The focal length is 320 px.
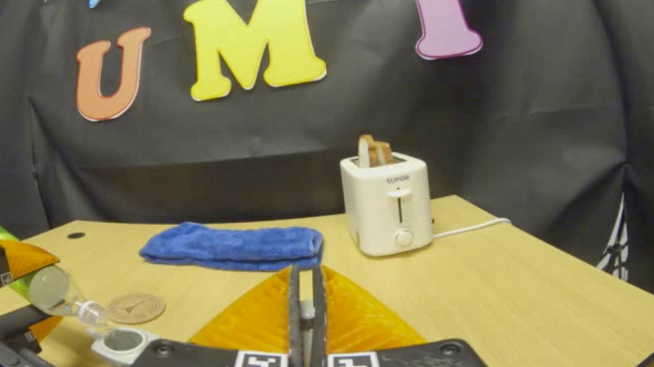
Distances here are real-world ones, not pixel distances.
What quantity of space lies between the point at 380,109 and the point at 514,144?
1.063 ft

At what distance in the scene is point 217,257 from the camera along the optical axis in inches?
20.82

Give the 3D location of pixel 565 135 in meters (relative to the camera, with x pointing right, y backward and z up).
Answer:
(0.548, -0.565, 0.091)

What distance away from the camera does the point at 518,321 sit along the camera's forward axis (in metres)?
0.259

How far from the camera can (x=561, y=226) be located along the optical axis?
61.9cm

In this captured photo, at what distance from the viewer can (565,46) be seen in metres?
0.502

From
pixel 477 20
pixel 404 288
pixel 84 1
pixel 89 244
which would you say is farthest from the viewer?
pixel 84 1

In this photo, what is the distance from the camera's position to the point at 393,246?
483 mm

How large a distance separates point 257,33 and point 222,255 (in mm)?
582

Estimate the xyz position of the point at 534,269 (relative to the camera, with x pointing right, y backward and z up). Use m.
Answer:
(0.276, -0.343, -0.145)

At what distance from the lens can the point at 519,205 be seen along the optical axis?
64.6 centimetres

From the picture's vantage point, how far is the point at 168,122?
2.410 ft

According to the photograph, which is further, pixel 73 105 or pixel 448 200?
pixel 73 105

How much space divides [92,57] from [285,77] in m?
0.697

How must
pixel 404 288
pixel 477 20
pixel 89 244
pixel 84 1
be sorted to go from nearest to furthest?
pixel 404 288, pixel 477 20, pixel 89 244, pixel 84 1

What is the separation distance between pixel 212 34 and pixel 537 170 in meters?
0.890

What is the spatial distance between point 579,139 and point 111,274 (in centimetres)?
102.9

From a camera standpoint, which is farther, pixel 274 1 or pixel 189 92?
pixel 189 92

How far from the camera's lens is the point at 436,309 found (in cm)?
32.9

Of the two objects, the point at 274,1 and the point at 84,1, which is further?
the point at 84,1

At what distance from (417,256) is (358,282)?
0.109m

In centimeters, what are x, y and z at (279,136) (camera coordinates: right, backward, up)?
(-10.9, -70.8, 12.0)

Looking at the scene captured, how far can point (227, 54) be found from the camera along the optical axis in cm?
69.4
